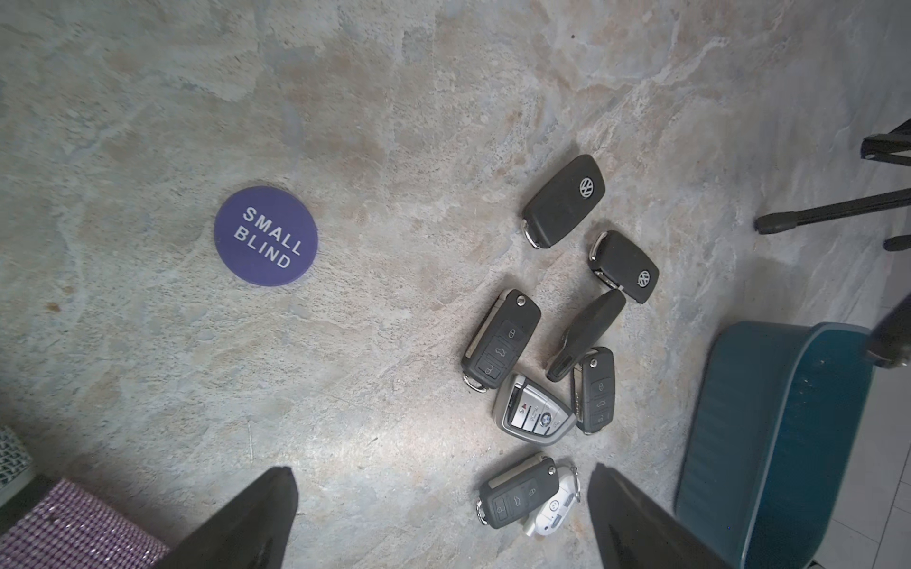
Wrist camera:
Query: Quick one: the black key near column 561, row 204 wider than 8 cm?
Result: No.
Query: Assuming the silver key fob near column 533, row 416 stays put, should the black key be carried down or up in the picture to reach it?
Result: down
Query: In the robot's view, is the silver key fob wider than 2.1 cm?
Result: Yes.
